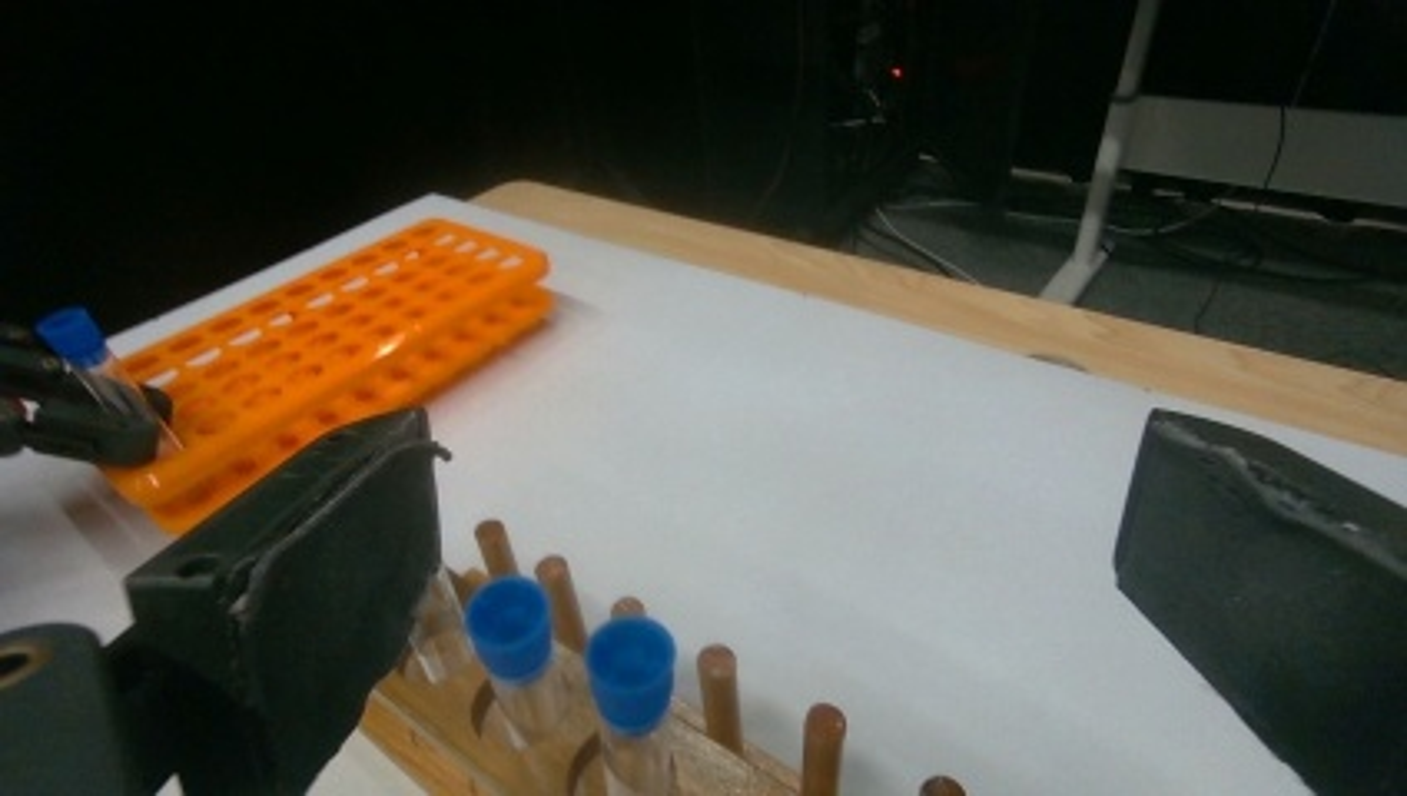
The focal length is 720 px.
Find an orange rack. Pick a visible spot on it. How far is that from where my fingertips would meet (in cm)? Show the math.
Where the fingertips would meet: pixel (759, 439), depth: about 11.2 cm
Orange rack: pixel (323, 356), depth: about 37.1 cm
Ahead = object depth - fingertip depth = 37.1 - 11.2 = 25.9 cm
Right of the fingertips: about -20.4 cm
Down from the fingertips: about -2.7 cm
Straight-line distance = sqrt(ahead^2 + right^2 + down^2) = sqrt(25.9^2 + (-20.4)^2 + (-2.7)^2) = 33.1 cm
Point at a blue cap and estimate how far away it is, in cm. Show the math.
Location: (632, 645)
Opposite edges: (632, 618), (632, 734)
Apparent size = 734 - 618 = 116 px
Actual size: about 2.1 cm
Depth = focal length * actual size / apparent size = 720 * 2.1 / 116 = 13.0 cm
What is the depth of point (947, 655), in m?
0.261
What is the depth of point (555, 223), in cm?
63.9
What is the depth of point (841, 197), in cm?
182.4
